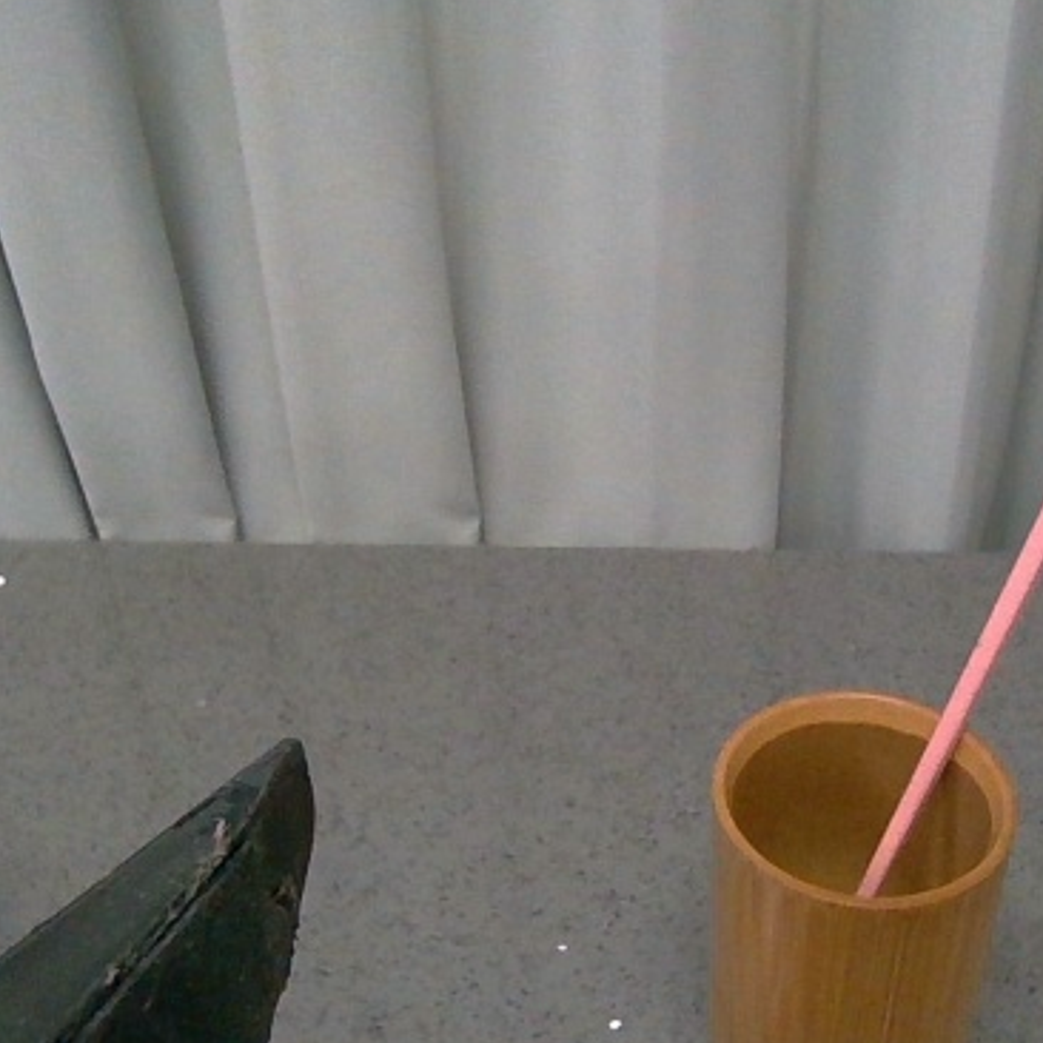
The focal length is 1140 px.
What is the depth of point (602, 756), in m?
0.509
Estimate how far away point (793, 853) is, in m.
0.357
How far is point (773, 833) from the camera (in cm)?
34.7
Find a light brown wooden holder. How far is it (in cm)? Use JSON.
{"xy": [842, 993], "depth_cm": 29.5}
